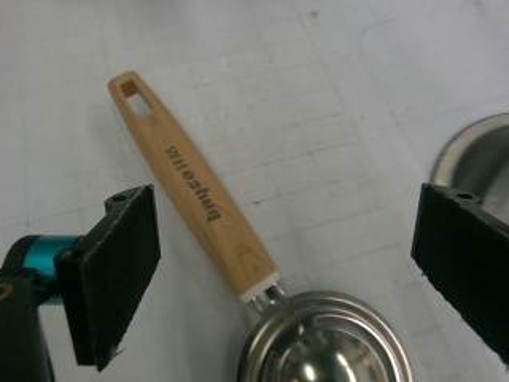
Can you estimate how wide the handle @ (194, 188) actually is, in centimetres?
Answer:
Looks like 2.0 cm.
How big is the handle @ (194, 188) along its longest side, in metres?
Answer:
Approximately 0.118 m.
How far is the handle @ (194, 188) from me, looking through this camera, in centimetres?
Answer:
Roughly 14.6 cm from the viewpoint.
